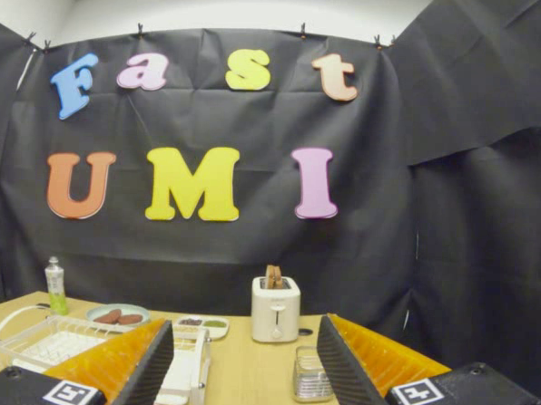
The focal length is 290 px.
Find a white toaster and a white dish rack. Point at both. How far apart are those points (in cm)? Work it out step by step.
White toaster: pixel (275, 310), depth ≈ 68.0 cm
White dish rack: pixel (193, 369), depth ≈ 37.6 cm
Difference in the image plane ≈ 15.1 cm
Depth difference = 68.0 − 37.6 = 30.4 cm
Distance = √(difference in the image plane² + depth difference²) = √(15.1² + 30.4²) = 33.9 cm
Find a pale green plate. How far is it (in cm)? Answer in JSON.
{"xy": [118, 315], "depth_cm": 77.9}
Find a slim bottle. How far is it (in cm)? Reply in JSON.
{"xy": [55, 287], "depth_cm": 70.9}
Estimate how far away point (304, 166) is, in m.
1.08
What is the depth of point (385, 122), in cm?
111.2
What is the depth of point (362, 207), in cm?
107.5
